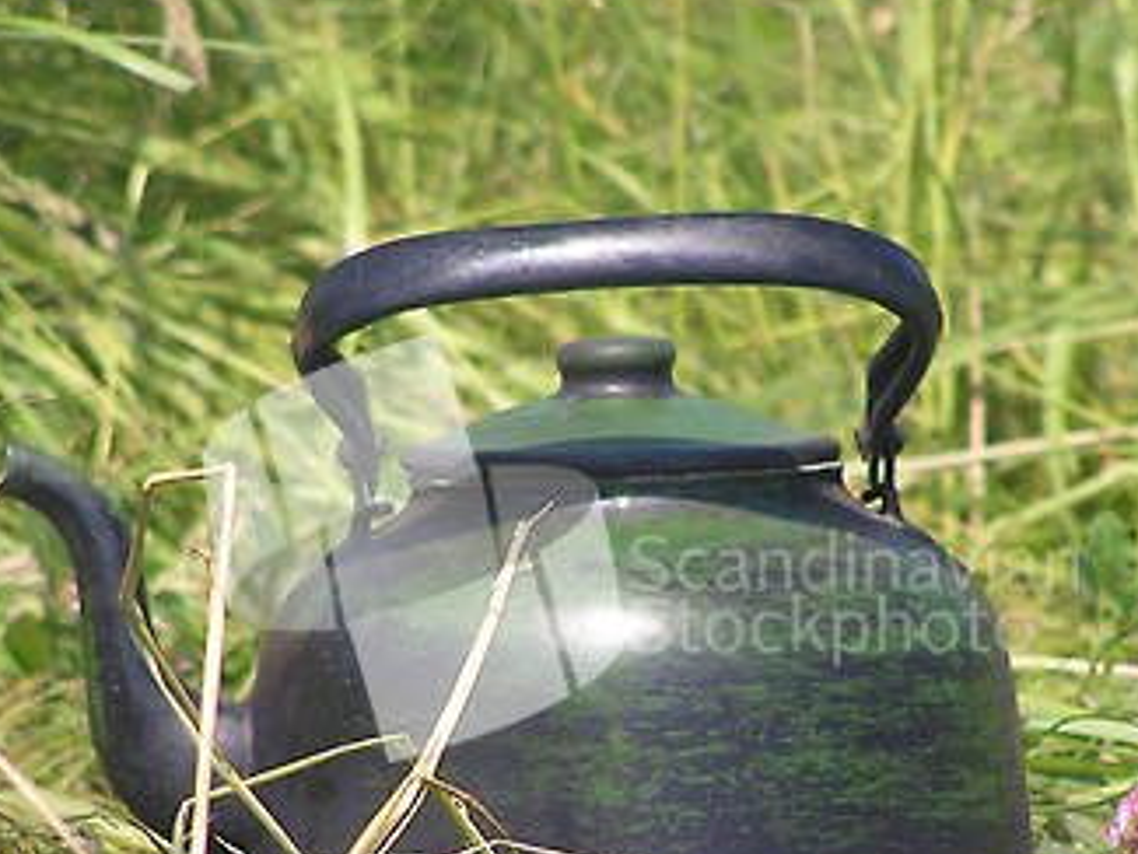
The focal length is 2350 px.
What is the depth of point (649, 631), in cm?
63.1
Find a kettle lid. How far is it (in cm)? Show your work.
Location: (621, 425)
Endpoints: (400, 456), (831, 439)
Span in pixels = sqrt((831 - 400)^2 + (456 - 439)^2) = 431 px
Real span: about 12.4 cm
Distance = focal length * real span / span in pixels = 2350 * 12.4 / 431 = 67.6 cm
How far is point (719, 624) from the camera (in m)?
0.632
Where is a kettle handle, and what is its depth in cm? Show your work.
Location: (625, 264)
Endpoints: (302, 306), (933, 292)
Span in pixels = sqrt((933 - 302)^2 + (306 - 292)^2) = 631 px
Real span: about 16.8 cm
Distance = focal length * real span / span in pixels = 2350 * 16.8 / 631 = 62.6 cm
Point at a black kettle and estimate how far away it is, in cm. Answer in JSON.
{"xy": [621, 635], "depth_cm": 63.0}
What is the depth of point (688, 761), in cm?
62.5
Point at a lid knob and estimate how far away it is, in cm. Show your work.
Location: (618, 369)
Endpoints: (558, 369), (677, 355)
Span in pixels = sqrt((677 - 558)^2 + (369 - 355)^2) = 120 px
Real span: about 3.5 cm
Distance = focal length * real span / span in pixels = 2350 * 3.5 / 120 = 68.5 cm
